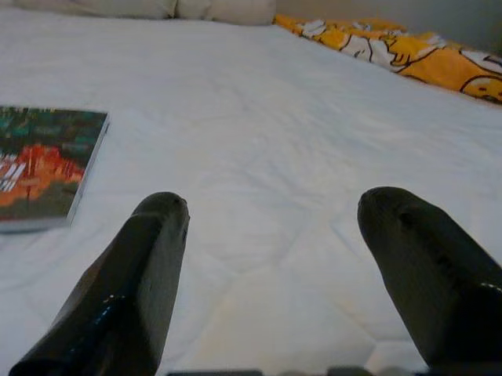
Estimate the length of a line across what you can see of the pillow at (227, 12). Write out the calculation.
Physical size ≈ 33.6 cm
Edges: (176, 12), (274, 12)
Size in pixels = 274 − 176 = 98 px
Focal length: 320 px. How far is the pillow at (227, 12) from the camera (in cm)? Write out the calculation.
Distance from the camera = focal length × physical size ÷ size in pixels = 320 × 33.6 ÷ 98 = 109.7 cm
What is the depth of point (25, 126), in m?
0.368
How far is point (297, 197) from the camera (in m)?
0.345
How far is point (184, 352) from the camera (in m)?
0.217
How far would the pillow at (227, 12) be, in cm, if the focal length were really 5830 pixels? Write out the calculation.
Distance from the camera = focal length × physical size ÷ size in pixels = 5830 × 33.6 ÷ 98 = 1998.9 cm
